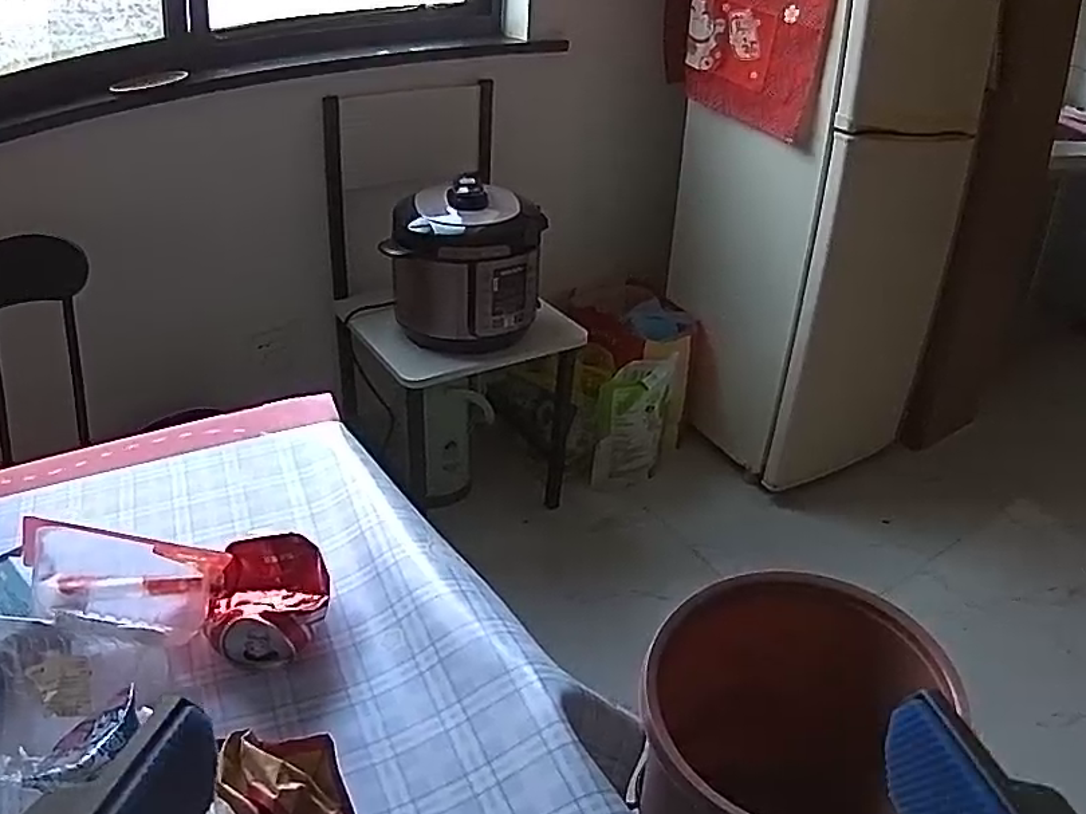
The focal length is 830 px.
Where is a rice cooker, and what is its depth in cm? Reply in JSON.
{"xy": [461, 246], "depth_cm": 134.4}
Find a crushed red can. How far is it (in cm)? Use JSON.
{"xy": [267, 602], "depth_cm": 52.8}
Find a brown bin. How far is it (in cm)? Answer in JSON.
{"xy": [774, 675], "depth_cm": 70.0}
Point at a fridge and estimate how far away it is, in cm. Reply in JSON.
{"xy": [811, 258], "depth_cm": 153.7}
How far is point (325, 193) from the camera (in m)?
1.542
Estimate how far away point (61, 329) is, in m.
1.365
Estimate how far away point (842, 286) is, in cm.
157.9
